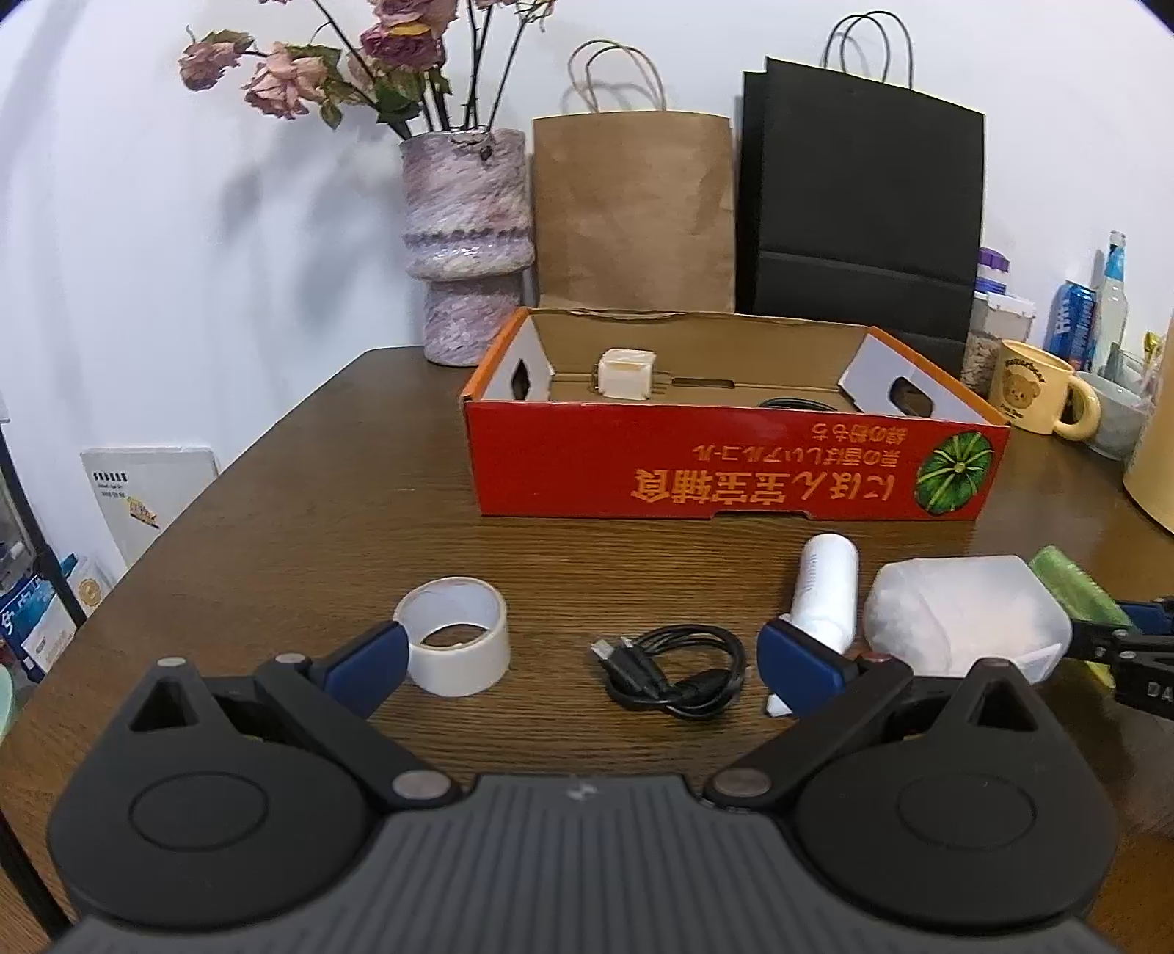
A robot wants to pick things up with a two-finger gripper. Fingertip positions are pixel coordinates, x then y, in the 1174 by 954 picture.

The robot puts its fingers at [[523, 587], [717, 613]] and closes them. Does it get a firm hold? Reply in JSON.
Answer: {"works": false, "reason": "misses"}

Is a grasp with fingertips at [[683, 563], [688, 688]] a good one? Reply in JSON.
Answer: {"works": false, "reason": "finger_hits_object"}

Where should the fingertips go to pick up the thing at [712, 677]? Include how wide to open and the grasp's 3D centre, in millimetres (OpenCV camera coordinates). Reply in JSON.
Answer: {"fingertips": [[662, 739], [673, 620]], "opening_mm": 62, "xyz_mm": [33, 72, 202]}

